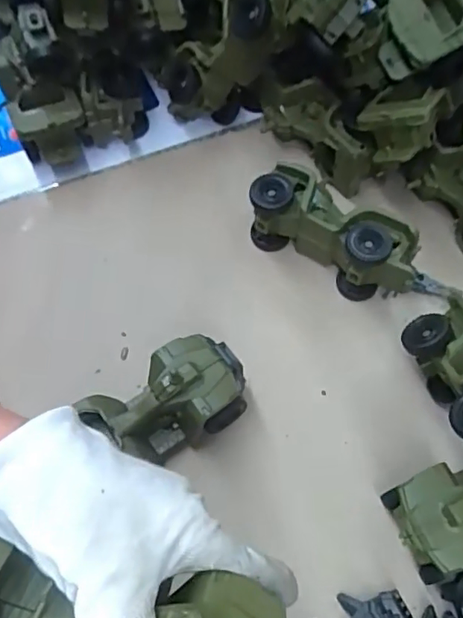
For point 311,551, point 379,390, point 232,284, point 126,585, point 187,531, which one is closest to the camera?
point 126,585

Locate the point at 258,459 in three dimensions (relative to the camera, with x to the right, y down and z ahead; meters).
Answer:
(0.025, 0.142, 0.513)

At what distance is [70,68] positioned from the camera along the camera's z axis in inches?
25.63

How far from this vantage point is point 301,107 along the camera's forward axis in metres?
0.656

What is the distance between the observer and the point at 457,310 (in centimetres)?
51.7

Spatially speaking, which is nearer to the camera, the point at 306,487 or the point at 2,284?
the point at 306,487

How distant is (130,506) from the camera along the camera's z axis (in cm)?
25.0

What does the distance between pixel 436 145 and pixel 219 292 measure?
0.923 ft

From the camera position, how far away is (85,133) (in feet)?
2.195

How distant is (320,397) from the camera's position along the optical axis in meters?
0.541

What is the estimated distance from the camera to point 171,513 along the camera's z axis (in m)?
0.257

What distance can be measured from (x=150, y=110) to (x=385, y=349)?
431mm

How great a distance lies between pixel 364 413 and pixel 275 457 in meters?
0.098

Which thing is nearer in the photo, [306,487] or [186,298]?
[306,487]

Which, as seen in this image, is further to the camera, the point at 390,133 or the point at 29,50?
the point at 29,50

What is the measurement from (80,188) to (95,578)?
1.749 ft

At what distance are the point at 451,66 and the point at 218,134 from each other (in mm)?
282

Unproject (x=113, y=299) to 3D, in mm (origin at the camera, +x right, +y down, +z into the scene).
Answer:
(-128, -9, 612)

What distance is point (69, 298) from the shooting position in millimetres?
621

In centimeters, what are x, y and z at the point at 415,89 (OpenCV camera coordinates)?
(18.5, -21.9, 56.6)

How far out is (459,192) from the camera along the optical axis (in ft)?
2.010

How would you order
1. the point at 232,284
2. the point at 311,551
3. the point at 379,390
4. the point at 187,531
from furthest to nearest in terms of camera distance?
the point at 232,284 → the point at 379,390 → the point at 311,551 → the point at 187,531

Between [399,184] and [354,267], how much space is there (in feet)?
0.494
